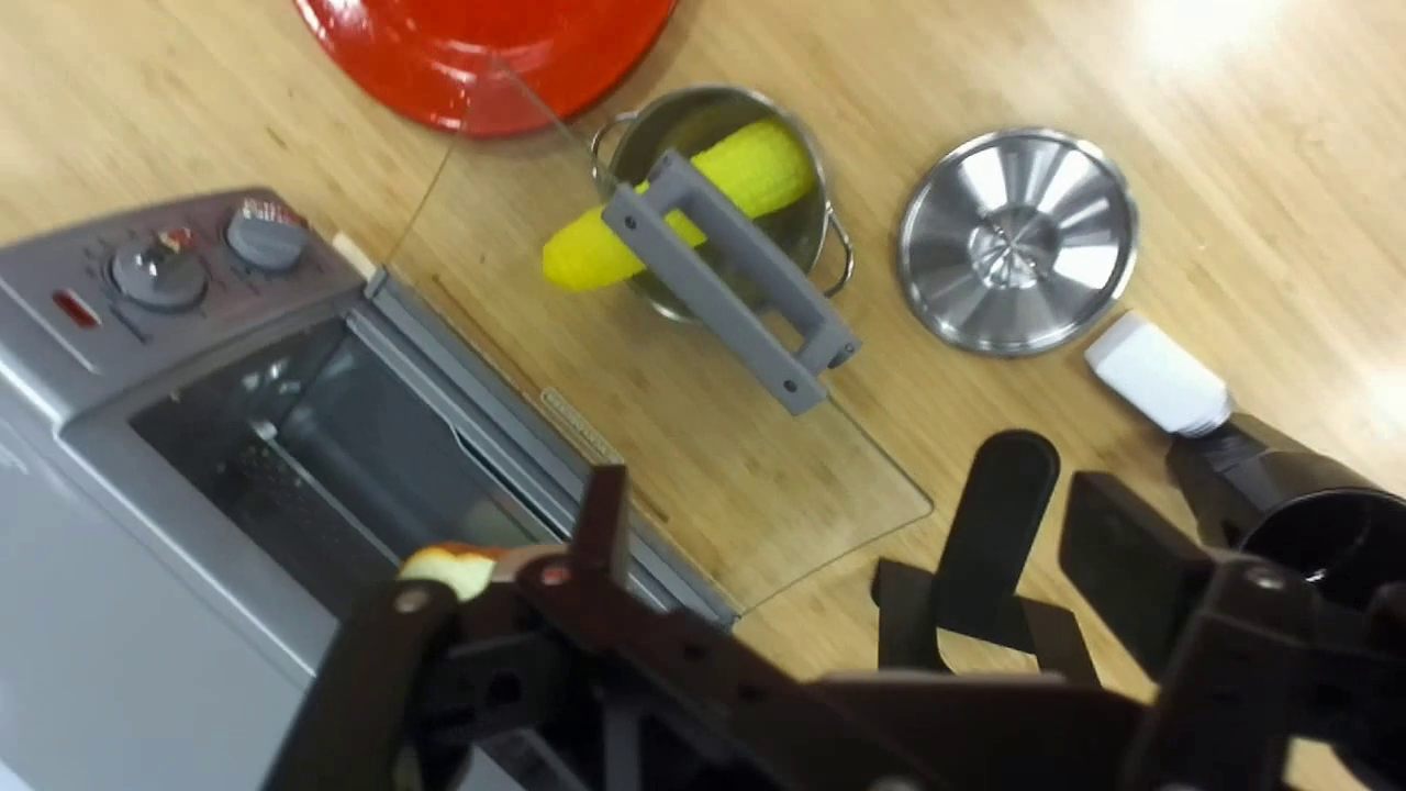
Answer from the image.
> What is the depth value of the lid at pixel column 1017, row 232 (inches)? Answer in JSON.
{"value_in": 16.7}
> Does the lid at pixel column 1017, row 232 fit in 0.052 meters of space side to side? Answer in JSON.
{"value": false}
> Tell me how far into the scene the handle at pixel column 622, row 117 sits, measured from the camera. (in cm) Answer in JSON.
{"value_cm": 45.9}
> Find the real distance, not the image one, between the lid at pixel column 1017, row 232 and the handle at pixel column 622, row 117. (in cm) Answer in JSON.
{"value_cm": 22.7}
